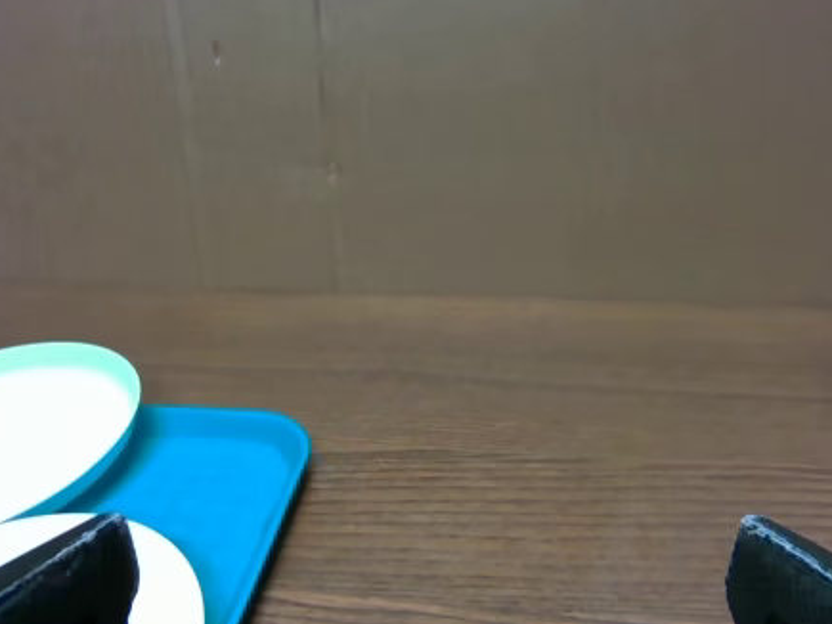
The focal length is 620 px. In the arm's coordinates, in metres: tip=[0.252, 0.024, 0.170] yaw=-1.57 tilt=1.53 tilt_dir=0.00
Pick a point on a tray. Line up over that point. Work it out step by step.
Tray: pixel (201, 479)
Spot straight below the gripper: below the picture
Offset right in the picture ≈ -0.144 m
Offset up in the picture ≈ 0.226 m
Picture right, in the arm's axes = (cos(yaw), sin(yaw)) = (cos(-1.57), sin(-1.57)) = (0.001, -1.000)
Picture up, in the arm's axes = (-sin(yaw), cos(yaw)) = (1.000, 0.001)
Move = offset right * picture right + offset up * picture up = -0.144 * (0.001, -1.000) + 0.226 * (1.000, 0.001) = (0.226, 0.144) m
Goal = tip + move = (0.252, 0.024) + (0.226, 0.144) = (0.478, 0.168) m
Length of the move = sqrt(0.226^2 + 0.144^2) = 0.268 m
Lined up before the move (within 0.02 m)? 0.268 >= 0.02, so no
